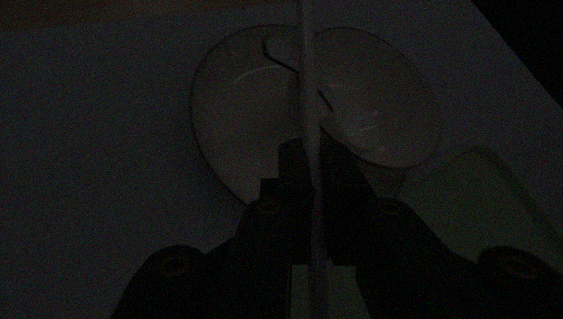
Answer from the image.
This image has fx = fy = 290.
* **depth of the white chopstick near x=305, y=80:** 4 in.
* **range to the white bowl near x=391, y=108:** 9 in.
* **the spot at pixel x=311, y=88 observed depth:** 4 in.
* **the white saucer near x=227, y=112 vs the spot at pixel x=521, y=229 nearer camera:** The white saucer near x=227, y=112.
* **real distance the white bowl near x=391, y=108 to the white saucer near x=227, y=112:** 5 in.
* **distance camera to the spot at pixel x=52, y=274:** 6 in.
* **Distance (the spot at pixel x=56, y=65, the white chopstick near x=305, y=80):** 8 in.
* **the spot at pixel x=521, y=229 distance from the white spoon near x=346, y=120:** 9 in.
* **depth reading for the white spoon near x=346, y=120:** 9 in.
